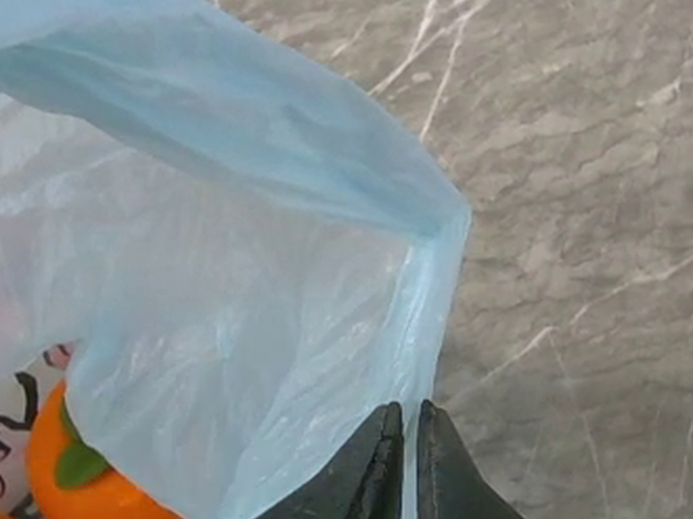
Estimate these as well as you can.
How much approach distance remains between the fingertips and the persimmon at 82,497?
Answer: I'd say 48 mm.
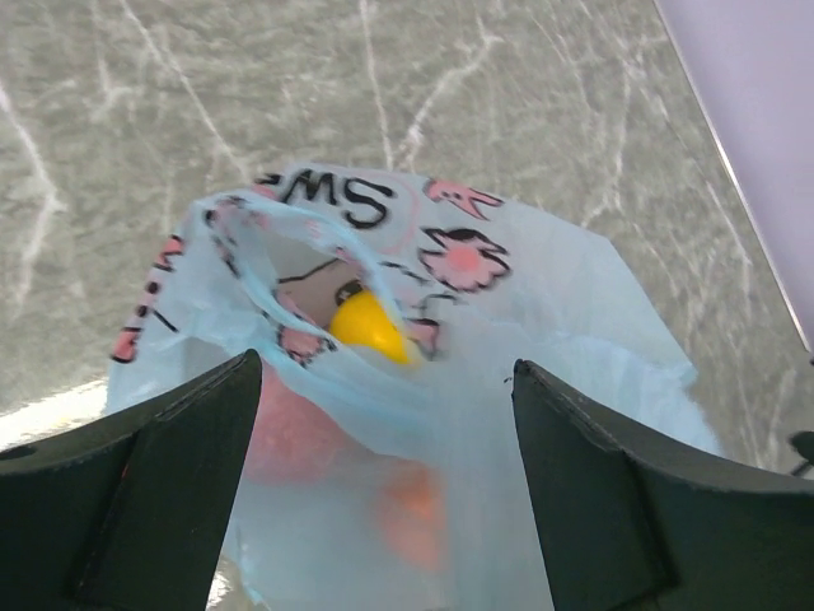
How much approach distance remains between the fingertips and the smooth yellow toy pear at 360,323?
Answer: I'd say 108 mm.
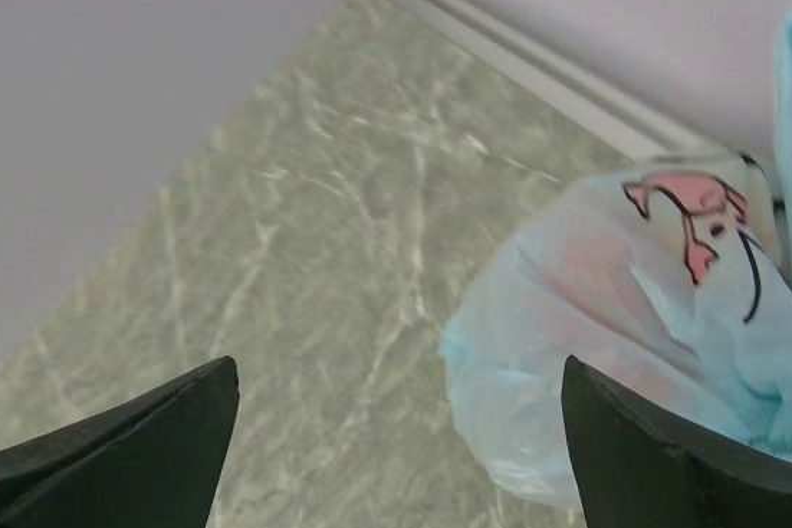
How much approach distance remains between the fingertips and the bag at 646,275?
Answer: I'd say 76 mm.
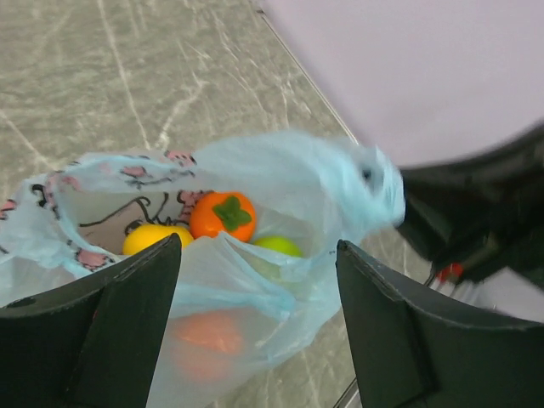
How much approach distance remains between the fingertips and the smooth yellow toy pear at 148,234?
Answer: I'd say 119 mm.
